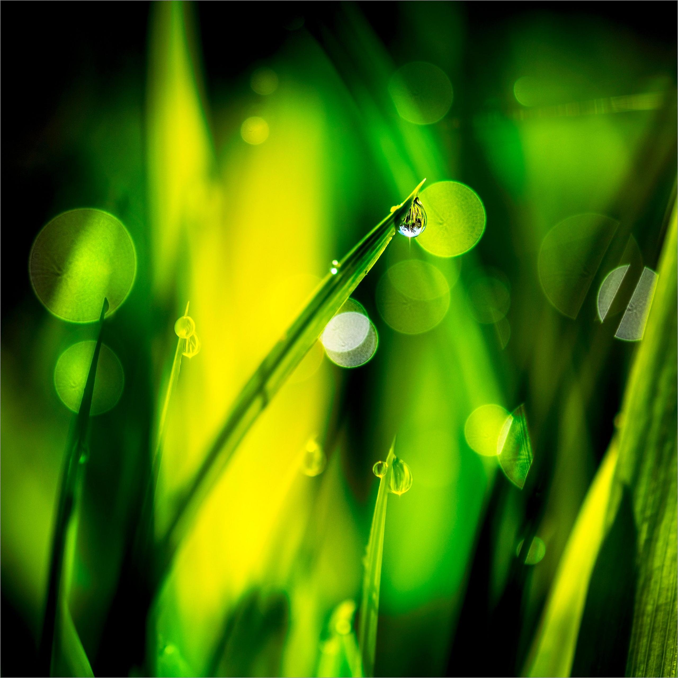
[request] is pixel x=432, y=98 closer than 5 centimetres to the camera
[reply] Yes.
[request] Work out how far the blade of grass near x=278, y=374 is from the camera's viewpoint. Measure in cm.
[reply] 2.8
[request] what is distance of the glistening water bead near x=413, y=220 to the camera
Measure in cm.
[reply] 3.0
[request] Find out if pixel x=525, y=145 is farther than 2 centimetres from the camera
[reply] Yes.
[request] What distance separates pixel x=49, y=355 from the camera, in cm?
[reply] 3.7
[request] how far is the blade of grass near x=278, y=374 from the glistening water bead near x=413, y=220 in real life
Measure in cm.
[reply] 1.3
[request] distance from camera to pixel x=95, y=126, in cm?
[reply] 3.9
